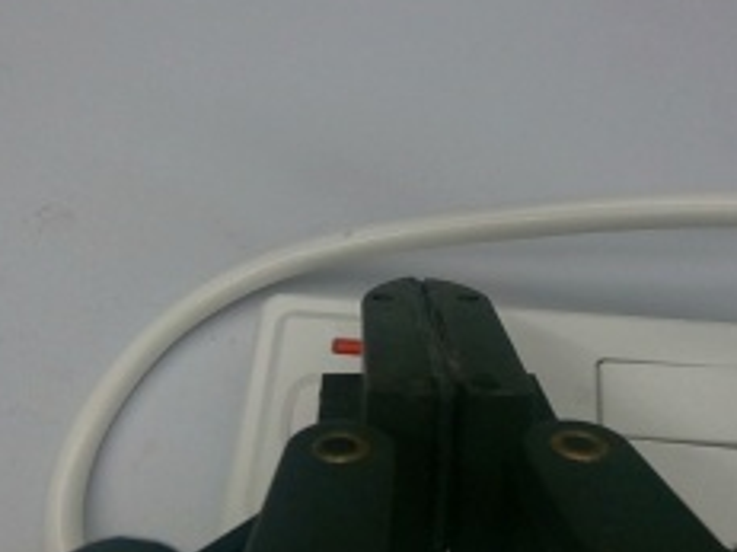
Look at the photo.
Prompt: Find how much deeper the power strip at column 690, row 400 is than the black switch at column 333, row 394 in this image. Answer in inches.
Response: around 1.2in

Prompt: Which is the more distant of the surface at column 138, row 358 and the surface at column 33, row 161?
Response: the surface at column 33, row 161

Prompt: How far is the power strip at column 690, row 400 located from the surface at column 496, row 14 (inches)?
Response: around 5.0in

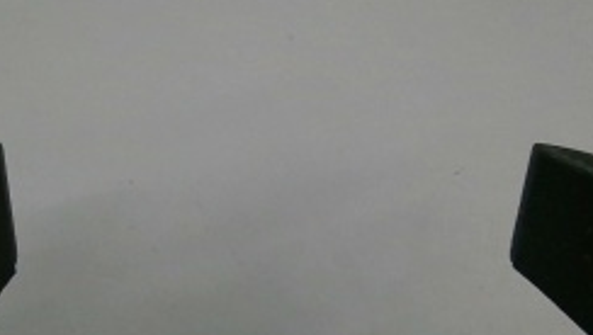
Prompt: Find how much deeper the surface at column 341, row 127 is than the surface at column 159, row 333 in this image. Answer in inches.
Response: around 2.2in

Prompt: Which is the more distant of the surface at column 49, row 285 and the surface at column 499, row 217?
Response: the surface at column 499, row 217

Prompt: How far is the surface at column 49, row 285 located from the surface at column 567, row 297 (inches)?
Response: around 4.6in

